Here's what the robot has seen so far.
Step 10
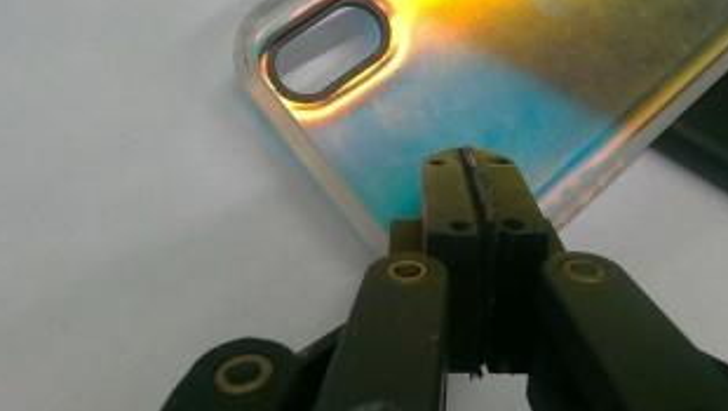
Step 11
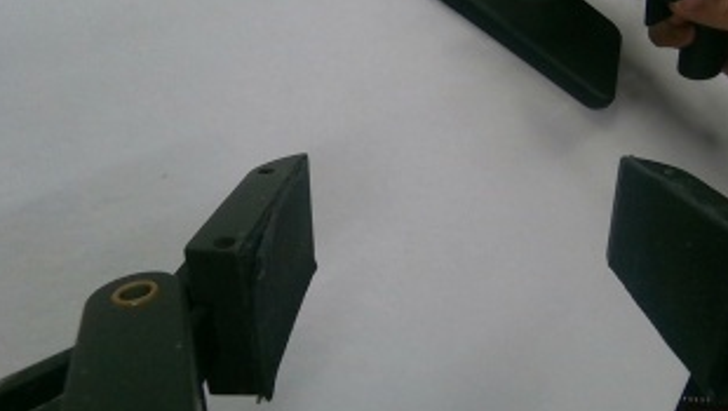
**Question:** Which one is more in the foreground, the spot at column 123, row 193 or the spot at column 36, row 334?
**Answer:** spot at column 36, row 334

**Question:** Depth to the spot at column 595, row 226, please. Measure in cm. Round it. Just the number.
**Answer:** 23

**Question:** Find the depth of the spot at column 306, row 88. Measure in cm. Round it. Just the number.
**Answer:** 20

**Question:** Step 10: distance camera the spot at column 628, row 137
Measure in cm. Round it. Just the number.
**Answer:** 11

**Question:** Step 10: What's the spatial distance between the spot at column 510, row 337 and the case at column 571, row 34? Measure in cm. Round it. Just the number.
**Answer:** 8

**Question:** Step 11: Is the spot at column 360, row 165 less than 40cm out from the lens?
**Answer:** yes

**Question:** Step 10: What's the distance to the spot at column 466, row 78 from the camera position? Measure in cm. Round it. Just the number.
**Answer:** 11

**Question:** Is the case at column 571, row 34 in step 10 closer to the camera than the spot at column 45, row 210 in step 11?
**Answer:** yes

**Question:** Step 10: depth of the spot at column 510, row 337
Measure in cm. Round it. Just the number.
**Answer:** 8

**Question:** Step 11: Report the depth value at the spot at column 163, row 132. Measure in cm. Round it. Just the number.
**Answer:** 17

